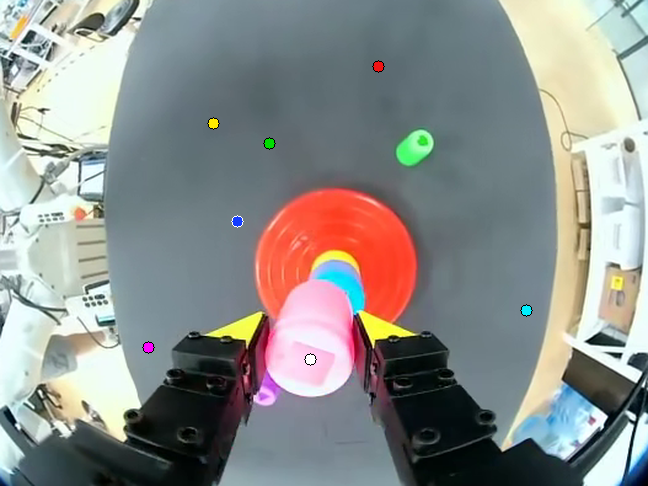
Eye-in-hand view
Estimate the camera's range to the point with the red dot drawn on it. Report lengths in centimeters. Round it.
26 centimetres

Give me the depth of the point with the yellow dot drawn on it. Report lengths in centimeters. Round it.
28 centimetres

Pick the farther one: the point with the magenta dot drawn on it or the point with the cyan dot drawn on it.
the point with the magenta dot drawn on it

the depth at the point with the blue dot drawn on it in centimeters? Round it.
29 centimetres

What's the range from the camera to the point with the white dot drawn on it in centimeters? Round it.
8 centimetres

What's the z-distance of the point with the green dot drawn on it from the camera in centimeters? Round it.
28 centimetres

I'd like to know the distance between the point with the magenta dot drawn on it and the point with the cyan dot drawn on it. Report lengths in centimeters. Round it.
56 centimetres

